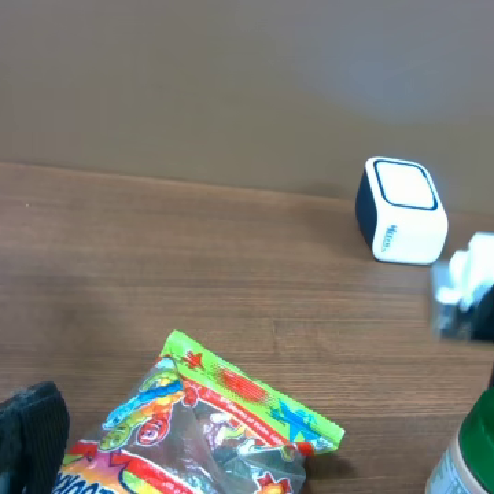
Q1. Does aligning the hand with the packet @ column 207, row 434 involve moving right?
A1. nope

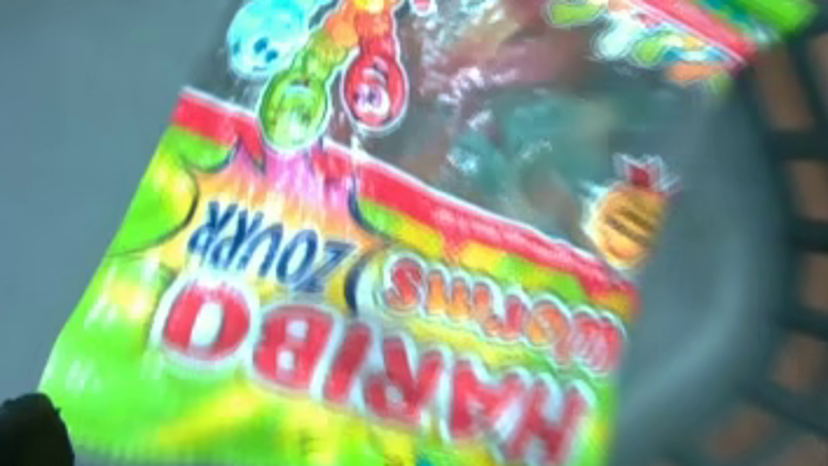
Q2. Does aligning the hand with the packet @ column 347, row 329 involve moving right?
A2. nope

